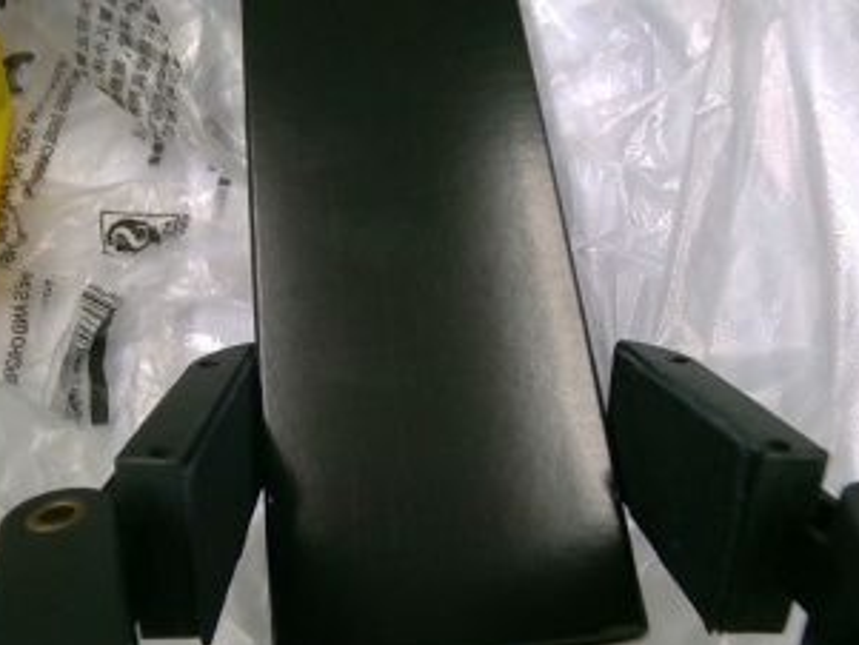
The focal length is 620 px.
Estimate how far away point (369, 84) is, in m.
0.089
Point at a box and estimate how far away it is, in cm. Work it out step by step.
Pixel: (420, 326)
Opposite edges: (257, 340), (582, 323)
Size in the image = √((582 - 257)² + (340 - 323)²) = 325 px
True size ≈ 4.2 cm
Distance = focal length · true size / size in the image = 620 · 4.2 / 325 = 8.0 cm
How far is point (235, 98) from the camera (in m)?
0.162
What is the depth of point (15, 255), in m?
0.152
